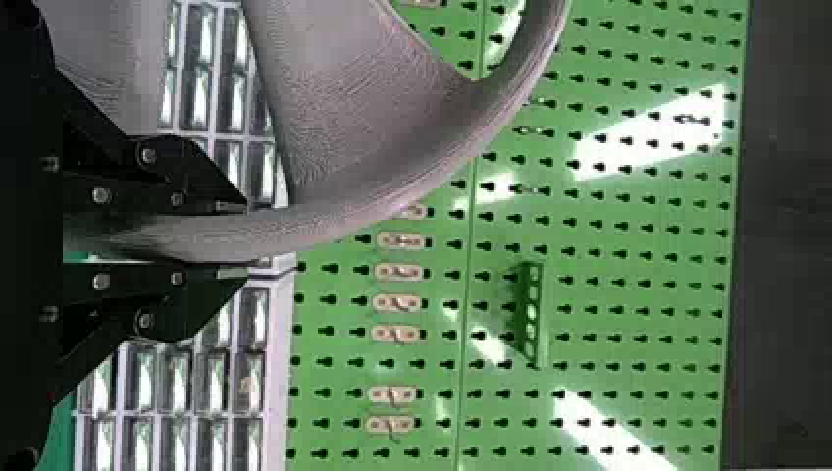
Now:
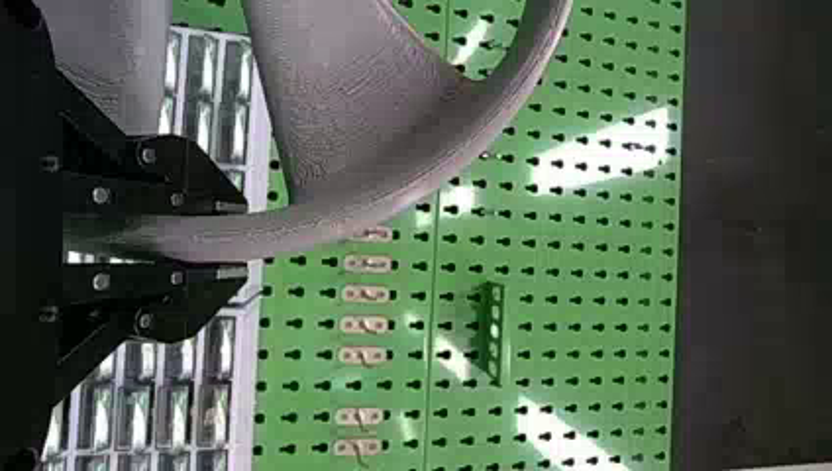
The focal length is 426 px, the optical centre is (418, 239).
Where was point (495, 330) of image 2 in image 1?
[532, 311]
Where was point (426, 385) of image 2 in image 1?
[460, 365]
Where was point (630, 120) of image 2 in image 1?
[683, 91]
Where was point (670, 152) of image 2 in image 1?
[727, 124]
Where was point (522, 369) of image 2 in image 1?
[561, 352]
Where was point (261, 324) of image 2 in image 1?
[296, 300]
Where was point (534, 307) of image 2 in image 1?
[574, 288]
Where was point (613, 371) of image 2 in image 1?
[658, 358]
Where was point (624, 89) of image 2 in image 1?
[677, 56]
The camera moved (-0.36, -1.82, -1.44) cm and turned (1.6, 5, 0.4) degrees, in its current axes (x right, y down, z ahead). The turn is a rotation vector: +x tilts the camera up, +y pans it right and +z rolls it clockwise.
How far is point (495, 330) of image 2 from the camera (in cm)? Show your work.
Match in image 1: (532, 311)
Lens distortion: small
Corrected for the turn = (532, 311) rotated by (-1.6, -5, -0.4) degrees = (494, 321)
Shift in y = 321 - 330 = -9 px, too small to triangulate
Depth ≈ 71.0 cm
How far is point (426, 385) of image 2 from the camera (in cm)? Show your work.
Match in image 1: (460, 365)
Lens distortion: small
Corrected for the turn = (460, 365) rotated by (-1.6, -5, -0.4) degrees = (424, 377)
Shift in y = 377 - 385 = -8 px, too small to triangulate
Depth ≈ 71.0 cm
